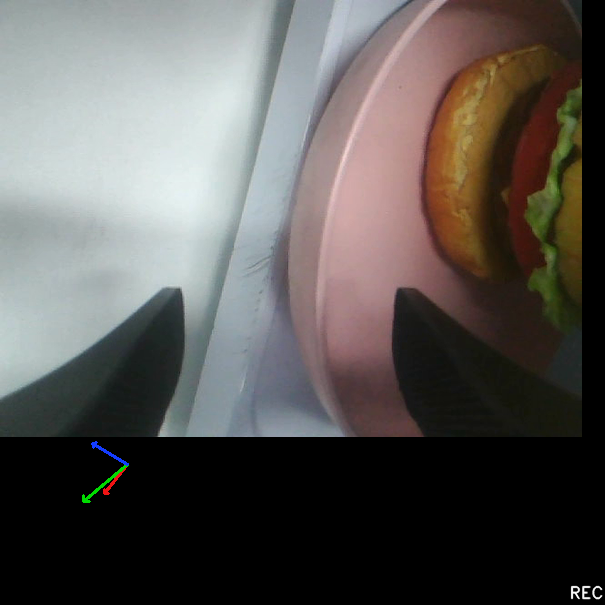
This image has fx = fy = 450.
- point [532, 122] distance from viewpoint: 7.3 inches.
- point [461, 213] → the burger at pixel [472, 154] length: 1.0 inches.
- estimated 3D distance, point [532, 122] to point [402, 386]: 5.0 inches.
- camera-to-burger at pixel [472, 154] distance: 7.8 inches.
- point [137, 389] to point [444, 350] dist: 2.3 inches.
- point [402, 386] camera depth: 4.5 inches.
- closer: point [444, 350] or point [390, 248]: Point [444, 350].
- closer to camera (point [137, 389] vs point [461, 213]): Point [137, 389].
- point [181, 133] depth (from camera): 7.5 inches.
